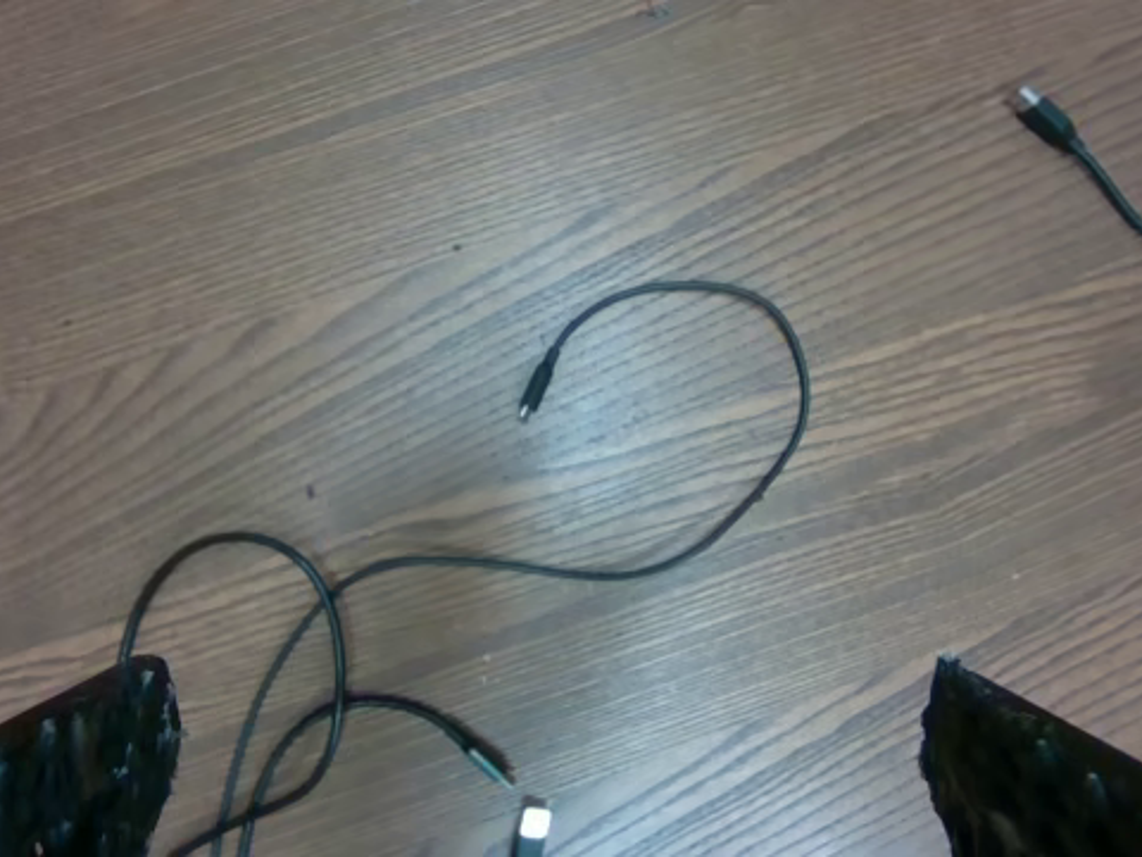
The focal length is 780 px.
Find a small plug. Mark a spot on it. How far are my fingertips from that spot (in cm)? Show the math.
Where the fingertips would meet: pixel (554, 704), depth ≈ 9.5 cm
Small plug: pixel (1038, 110), depth ≈ 42.6 cm
Forward = object depth - fingertip depth = 42.6 - 9.5 = 33.1 cm
Right of the fingertips ≈ 26.6 cm
Down from the fingertips ≈ -21.1 cm
Straight-line distance = √(forward² + right² + down²) = √(33.1² + 26.6² + (-21.1)²) = 47.4 cm
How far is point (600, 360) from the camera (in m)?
0.410
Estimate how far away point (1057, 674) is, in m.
0.415
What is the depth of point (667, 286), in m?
0.412
